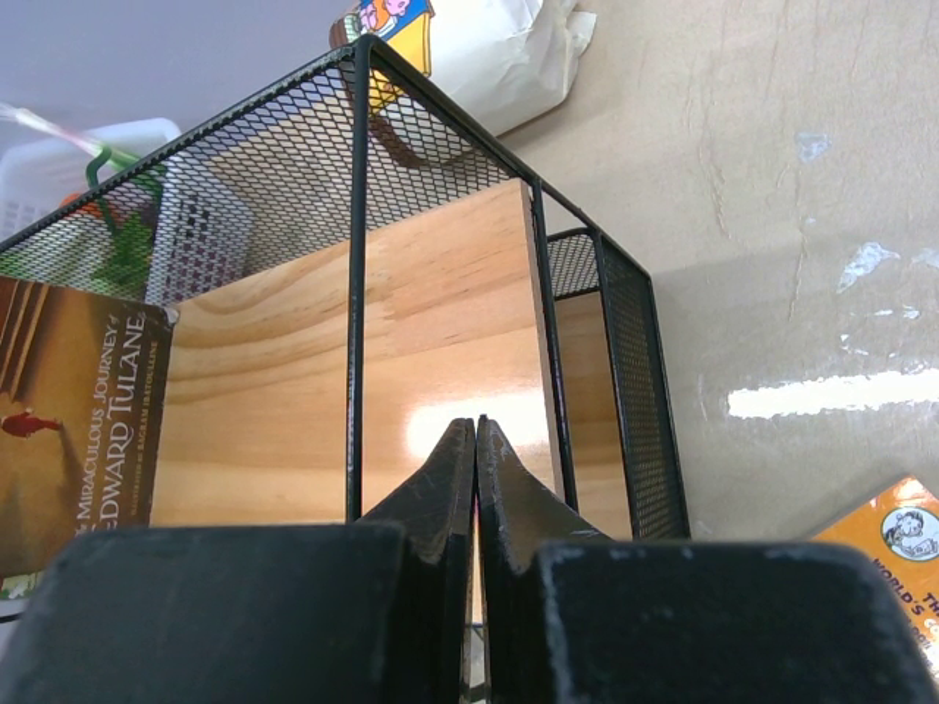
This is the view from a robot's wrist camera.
In image terms, is the needed movement of the orange book seen at (895, 528) to the left or to the right to align it with the gripper?
Left.
Going by the photo, to move the orange book seen at (895, 528) to where the wooden board seen at (253, 439) is, would you go right or left?
Left.
Moving the gripper 1.3 cm ahead, are its fingertips left short of the orange book seen at (895, 528)?
Yep.
